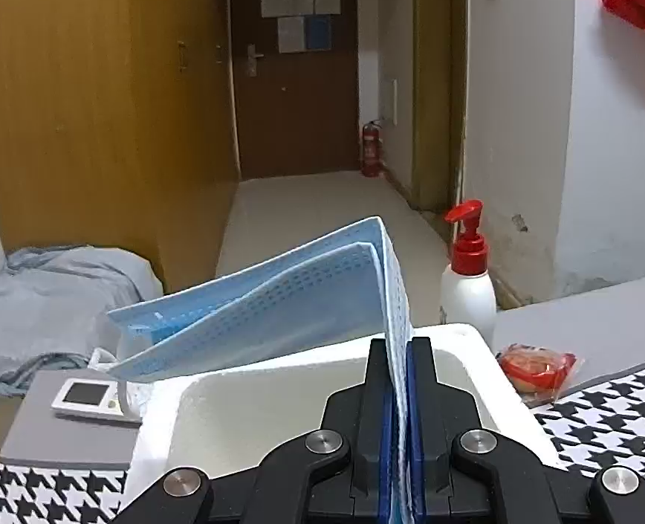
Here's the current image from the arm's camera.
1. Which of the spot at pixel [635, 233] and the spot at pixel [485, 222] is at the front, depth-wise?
The spot at pixel [635, 233].
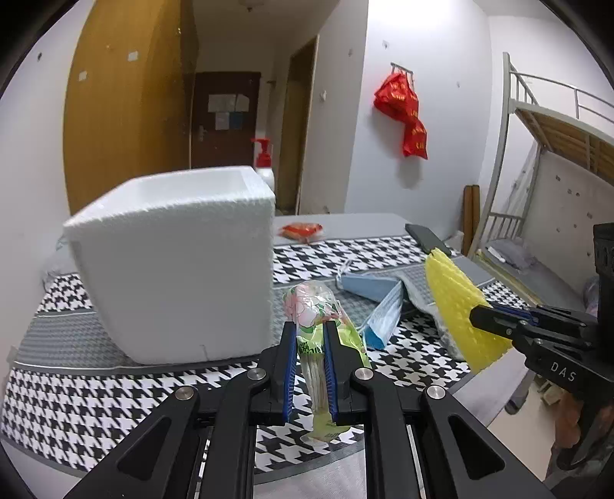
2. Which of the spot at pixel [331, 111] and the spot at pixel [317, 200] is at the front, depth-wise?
The spot at pixel [331, 111].
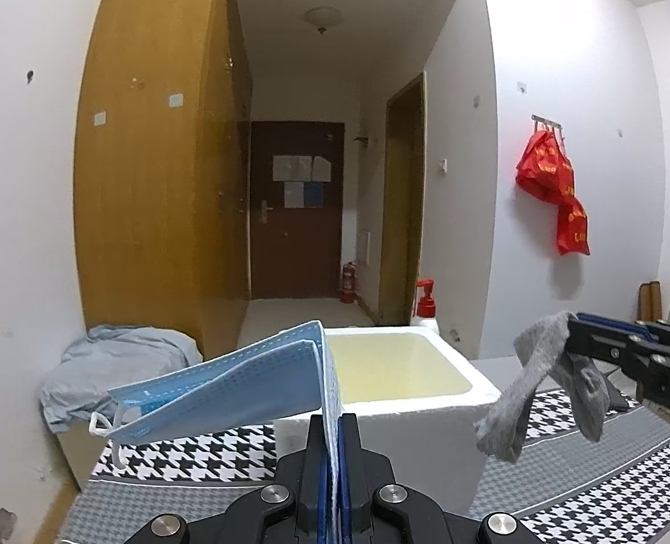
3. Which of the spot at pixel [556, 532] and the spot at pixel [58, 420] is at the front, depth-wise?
The spot at pixel [556, 532].
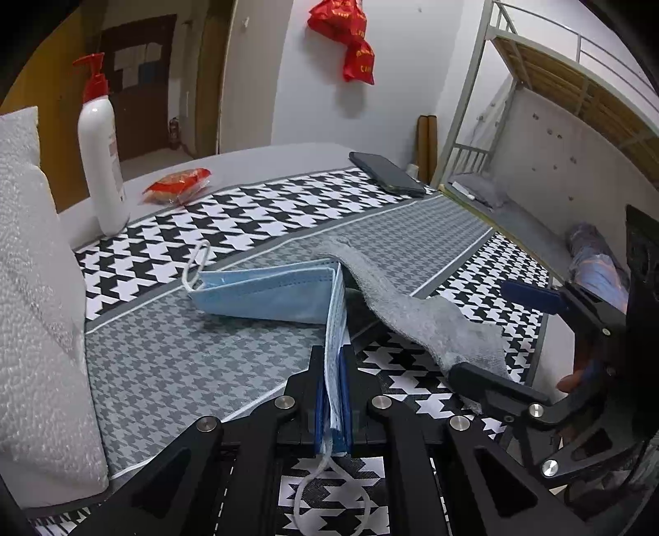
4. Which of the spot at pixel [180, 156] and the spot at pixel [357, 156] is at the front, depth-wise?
The spot at pixel [357, 156].
